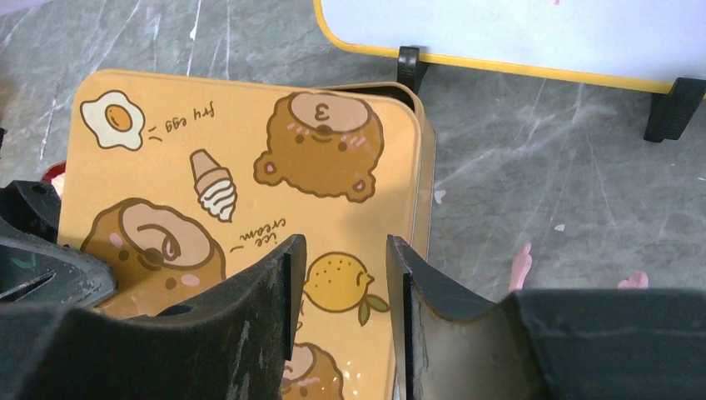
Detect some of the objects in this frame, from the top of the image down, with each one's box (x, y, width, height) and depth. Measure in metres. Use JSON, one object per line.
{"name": "white board with yellow edge", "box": [314, 0, 392, 92], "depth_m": 0.182}
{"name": "orange cartoon bear box", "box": [59, 70, 376, 330], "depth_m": 0.183}
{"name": "pink plastic piece", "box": [509, 243, 23, 49], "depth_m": 0.217}
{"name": "pink plastic piece", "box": [618, 271, 31, 18], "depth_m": 0.201}

